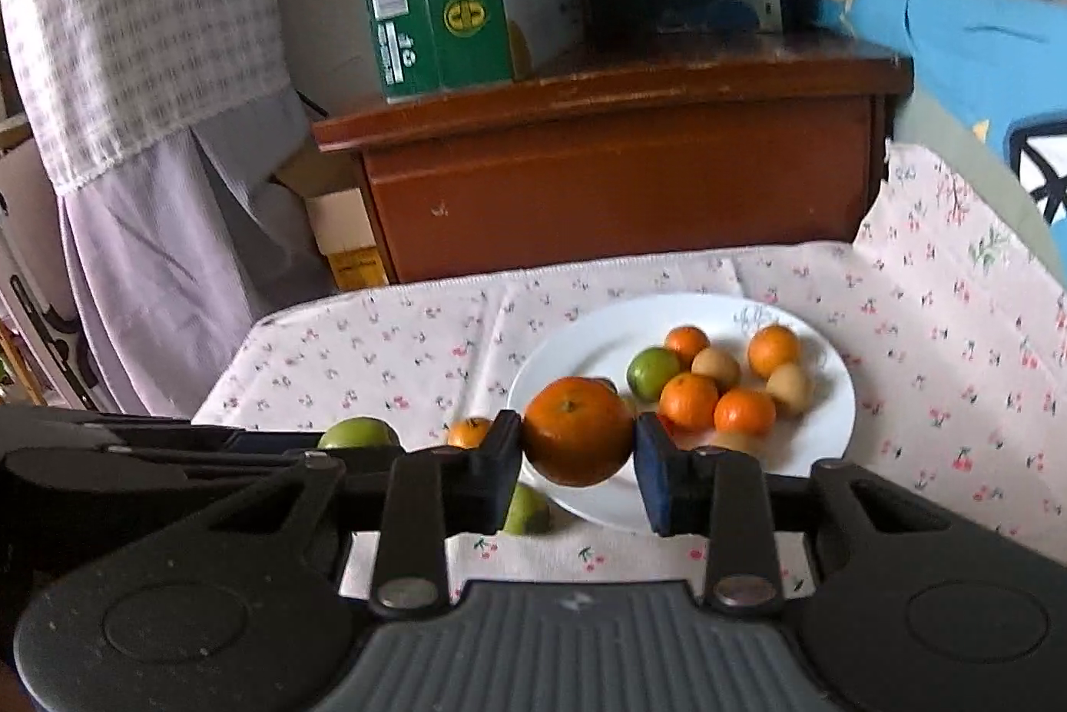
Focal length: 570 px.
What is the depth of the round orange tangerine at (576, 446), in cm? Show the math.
Actual size ≈ 2.8 cm
Endpoints: (574, 487), (580, 377)
Size in the image = √((580 - 574)² + (487 - 377)²) = 110 px
Distance = focal length · actual size / size in the image = 570 · 2.8 / 110 = 14.5 cm
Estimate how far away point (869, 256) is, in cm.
43.3
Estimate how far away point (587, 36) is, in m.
0.651
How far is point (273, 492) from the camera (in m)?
0.075
